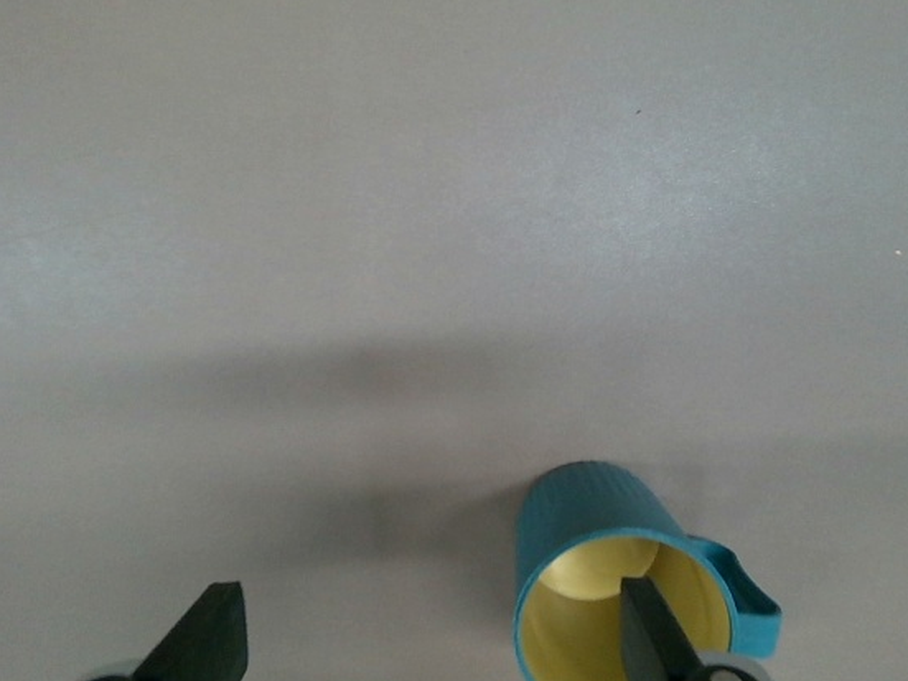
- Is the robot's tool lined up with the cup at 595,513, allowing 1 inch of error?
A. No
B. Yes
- A
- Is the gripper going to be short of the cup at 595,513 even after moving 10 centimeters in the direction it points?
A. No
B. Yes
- A
